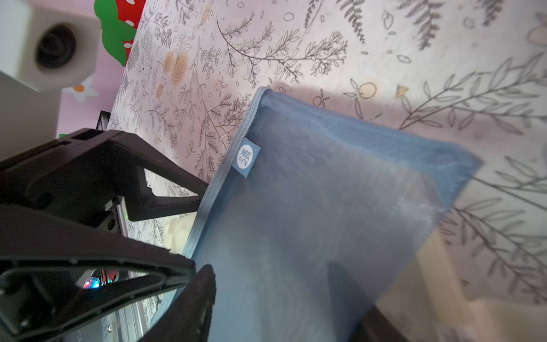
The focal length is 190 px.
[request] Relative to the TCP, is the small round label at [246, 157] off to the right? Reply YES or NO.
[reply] NO
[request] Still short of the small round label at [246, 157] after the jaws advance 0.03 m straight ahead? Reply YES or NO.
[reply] YES
